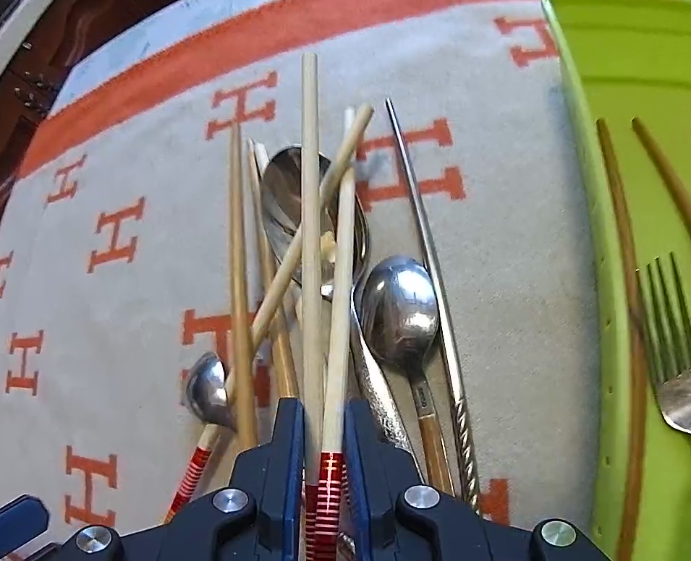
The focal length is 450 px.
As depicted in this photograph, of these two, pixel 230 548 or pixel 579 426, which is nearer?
pixel 230 548

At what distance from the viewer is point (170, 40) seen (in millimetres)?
335

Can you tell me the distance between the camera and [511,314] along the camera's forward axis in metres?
0.15

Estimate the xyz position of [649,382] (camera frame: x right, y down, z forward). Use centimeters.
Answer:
(10.0, 3.1, 11.7)

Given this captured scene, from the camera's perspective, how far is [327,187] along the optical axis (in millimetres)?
165

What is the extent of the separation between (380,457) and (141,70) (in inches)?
14.57

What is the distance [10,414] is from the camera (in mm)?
228

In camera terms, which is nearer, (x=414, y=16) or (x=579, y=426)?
(x=579, y=426)

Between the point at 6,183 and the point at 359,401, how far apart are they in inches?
22.83

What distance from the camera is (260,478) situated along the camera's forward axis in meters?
0.09

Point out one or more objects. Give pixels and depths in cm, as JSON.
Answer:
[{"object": "fork", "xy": [676, 358], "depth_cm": 11.4}]

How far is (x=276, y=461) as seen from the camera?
91mm

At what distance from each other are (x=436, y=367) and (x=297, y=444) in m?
0.07

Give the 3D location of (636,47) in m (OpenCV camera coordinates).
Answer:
(0.127, -0.103, 0.143)

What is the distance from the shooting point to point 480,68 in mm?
193

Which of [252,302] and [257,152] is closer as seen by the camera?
[252,302]

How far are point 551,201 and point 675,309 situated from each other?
63mm

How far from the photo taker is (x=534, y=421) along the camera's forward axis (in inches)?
5.15
